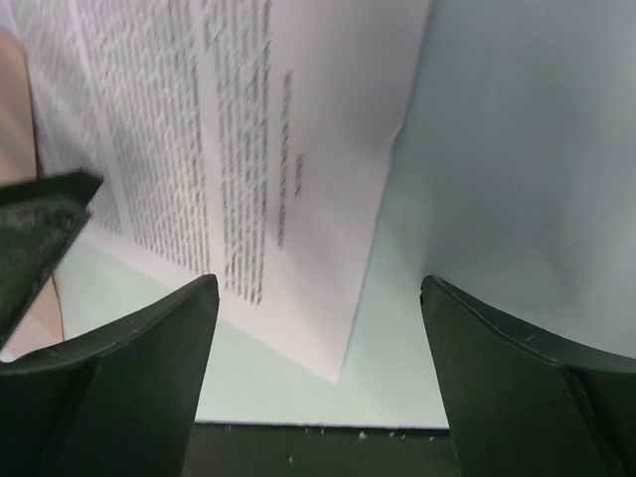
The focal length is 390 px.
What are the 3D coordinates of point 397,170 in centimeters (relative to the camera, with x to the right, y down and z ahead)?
(2.5, -2.1, 13.4)

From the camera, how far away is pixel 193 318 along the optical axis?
0.122 meters

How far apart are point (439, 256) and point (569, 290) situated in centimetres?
4.3

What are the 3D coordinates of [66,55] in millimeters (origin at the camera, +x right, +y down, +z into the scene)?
(-121, -81, 181)

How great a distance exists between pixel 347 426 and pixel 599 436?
0.629 ft

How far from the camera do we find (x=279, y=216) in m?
0.168

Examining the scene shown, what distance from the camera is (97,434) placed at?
0.071 metres

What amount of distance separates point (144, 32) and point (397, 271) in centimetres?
13.8

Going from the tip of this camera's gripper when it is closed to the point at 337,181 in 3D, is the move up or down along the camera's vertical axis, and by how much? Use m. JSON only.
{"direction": "up", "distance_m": 0.035}

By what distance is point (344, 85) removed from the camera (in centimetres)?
12.8

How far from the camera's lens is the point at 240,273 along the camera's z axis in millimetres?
201

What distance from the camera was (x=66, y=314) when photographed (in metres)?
0.349

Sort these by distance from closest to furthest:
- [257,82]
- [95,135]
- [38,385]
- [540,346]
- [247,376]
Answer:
1. [38,385]
2. [540,346]
3. [257,82]
4. [95,135]
5. [247,376]

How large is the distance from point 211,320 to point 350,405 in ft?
0.372

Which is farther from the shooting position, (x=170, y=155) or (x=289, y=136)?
(x=170, y=155)

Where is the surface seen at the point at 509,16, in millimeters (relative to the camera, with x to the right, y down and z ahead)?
(47, -54, 100)

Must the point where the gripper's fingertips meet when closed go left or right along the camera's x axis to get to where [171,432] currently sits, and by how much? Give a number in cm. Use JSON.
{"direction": "left", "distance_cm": 4.1}

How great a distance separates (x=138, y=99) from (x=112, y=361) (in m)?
0.135

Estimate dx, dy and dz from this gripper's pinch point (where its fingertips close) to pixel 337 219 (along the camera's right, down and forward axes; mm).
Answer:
(6, -21, 6)

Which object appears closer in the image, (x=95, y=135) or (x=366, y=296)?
(x=366, y=296)

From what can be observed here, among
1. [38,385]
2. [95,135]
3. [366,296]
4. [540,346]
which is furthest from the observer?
[95,135]

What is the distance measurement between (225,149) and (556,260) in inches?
5.13

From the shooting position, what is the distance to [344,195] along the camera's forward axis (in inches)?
5.83

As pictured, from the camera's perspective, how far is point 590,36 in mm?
94

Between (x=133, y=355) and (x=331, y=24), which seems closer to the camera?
(x=133, y=355)

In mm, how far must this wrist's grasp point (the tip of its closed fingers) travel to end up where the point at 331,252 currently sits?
18

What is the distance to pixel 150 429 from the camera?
0.092 metres
